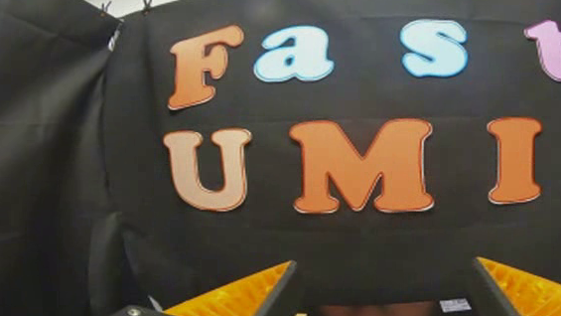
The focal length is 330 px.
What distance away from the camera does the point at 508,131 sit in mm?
730

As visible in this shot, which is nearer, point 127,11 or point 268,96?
point 268,96

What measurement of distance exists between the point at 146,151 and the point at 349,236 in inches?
28.97

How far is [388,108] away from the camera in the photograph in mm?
835

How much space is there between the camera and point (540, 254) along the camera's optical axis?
2.255 feet

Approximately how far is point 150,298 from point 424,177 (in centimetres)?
108.2

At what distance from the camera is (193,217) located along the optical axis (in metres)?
1.013

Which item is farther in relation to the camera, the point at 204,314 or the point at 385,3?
the point at 385,3

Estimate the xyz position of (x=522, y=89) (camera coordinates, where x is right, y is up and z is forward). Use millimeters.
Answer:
(679, 233, 721)

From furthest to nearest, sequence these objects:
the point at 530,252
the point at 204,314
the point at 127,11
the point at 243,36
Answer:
the point at 127,11 > the point at 243,36 > the point at 530,252 > the point at 204,314

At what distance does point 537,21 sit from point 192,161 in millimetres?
1228

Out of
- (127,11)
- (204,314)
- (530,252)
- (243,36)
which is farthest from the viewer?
(127,11)

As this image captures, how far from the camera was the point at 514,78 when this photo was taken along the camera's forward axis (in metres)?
0.729

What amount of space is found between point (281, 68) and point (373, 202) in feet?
1.692

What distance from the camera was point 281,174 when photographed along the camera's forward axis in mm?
923

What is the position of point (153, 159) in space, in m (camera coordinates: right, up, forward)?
(-0.444, -0.007, 1.059)

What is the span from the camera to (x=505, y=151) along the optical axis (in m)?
0.733

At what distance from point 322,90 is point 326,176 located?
0.898 ft

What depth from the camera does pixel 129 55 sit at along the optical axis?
1071 millimetres

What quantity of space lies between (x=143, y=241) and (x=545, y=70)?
1.480 meters

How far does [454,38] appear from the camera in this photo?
0.781m

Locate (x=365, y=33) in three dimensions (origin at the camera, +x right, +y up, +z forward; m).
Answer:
(0.228, 0.419, 0.858)

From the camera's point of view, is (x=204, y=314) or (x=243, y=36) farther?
(x=243, y=36)
